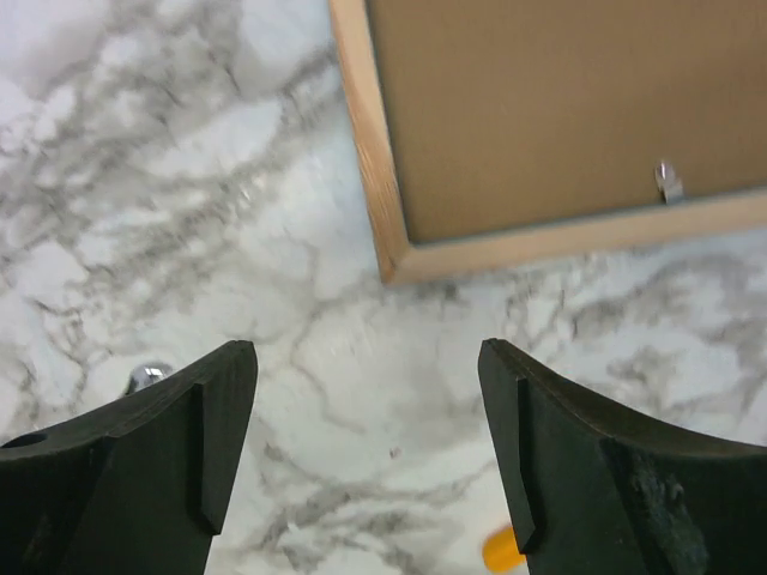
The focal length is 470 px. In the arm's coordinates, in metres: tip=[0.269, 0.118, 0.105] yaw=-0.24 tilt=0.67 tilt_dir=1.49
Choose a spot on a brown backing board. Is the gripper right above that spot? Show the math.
Brown backing board: at (725, 162)
Going straight down, the gripper lands at: (397, 292)
Error right in the picture: about 0.141 m
Error up in the picture: about 0.060 m
Picture right, in the arm's axes = (cos(yaw), sin(yaw)) = (cos(-0.24), sin(-0.24)) = (0.971, -0.238)
Picture up, in the arm's axes = (-sin(yaw), cos(yaw)) = (0.238, 0.971)
Move = error right * picture right + error up * picture up = 0.141 * (0.971, -0.238) + 0.060 * (0.238, 0.971) = (0.151, 0.025) m
New position = tip + move = (0.269, 0.118) + (0.151, 0.025) = (0.420, 0.143) m
Length of the move = sqrt(0.151^2 + 0.025^2) = 0.153 m
Lined up (within 0.02 m)? 0.153 >= 0.02, so no
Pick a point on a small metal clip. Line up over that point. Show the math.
Small metal clip: at (669, 185)
Going straight down, the gripper lands at: (397, 292)
Error right in the picture: about 0.119 m
Error up in the picture: about 0.051 m
Picture right, in the arm's axes = (cos(yaw), sin(yaw)) = (cos(-0.24), sin(-0.24)) = (0.971, -0.238)
Picture up, in the arm's axes = (-sin(yaw), cos(yaw)) = (0.238, 0.971)
Move = error right * picture right + error up * picture up = 0.119 * (0.971, -0.238) + 0.051 * (0.238, 0.971) = (0.128, 0.021) m
New position = tip + move = (0.269, 0.118) + (0.128, 0.021) = (0.397, 0.139) m
Length of the move = sqrt(0.128^2 + 0.021^2) = 0.130 m
Lined up to begin with (within 0.02 m)? 0.130 >= 0.02, so no
